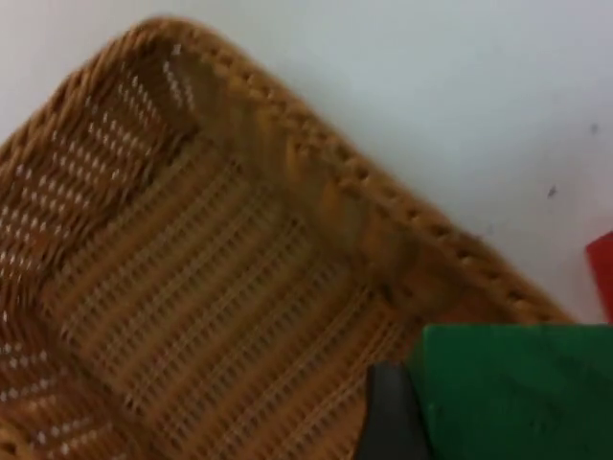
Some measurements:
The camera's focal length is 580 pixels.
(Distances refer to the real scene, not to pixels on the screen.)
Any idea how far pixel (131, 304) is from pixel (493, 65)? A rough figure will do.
roughly 0.23 m
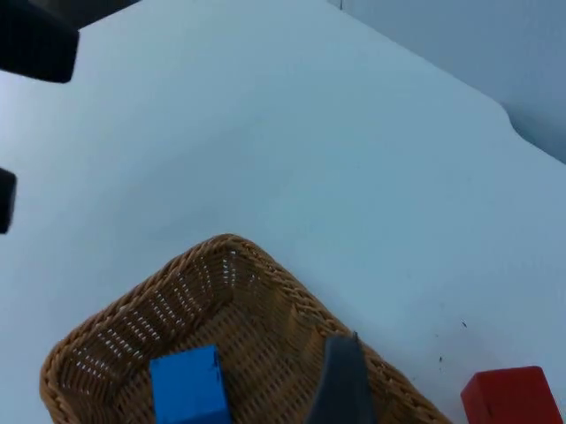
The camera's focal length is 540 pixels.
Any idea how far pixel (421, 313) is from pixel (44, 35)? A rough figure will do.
roughly 0.38 m
